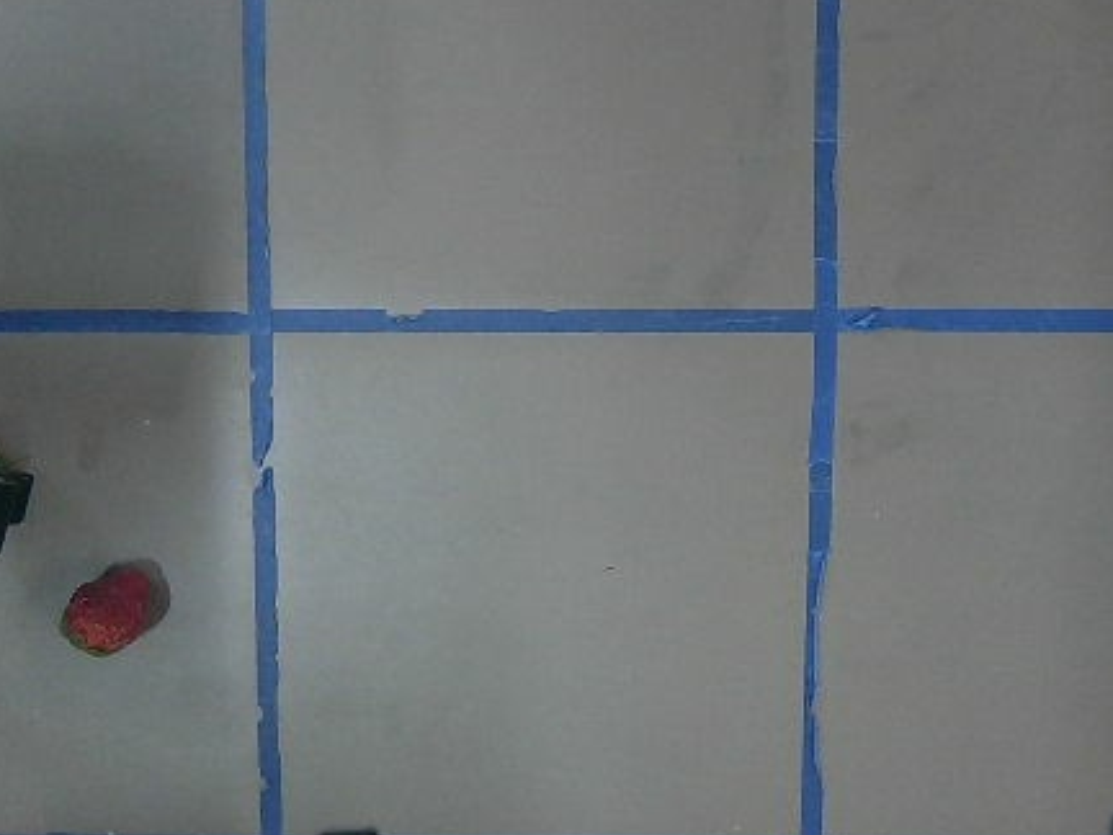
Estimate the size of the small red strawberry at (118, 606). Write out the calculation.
Actual size ≈ 4.5 cm
Endpoints: (67, 639), (160, 579)
Apparent size = sqrt((160 - 67)^2 + (639 - 579)^2) = 111 px
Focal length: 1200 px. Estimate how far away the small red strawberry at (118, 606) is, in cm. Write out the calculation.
Distance = focal length * actual size / apparent size = 1200 * 4.5 / 111 = 48.6 cm
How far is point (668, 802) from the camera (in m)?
0.540
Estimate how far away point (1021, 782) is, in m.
0.539
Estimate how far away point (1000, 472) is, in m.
0.524
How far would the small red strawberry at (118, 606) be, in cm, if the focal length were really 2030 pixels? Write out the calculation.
Distance = focal length * actual size / apparent size = 2030 * 4.5 / 111 = 82.3 cm
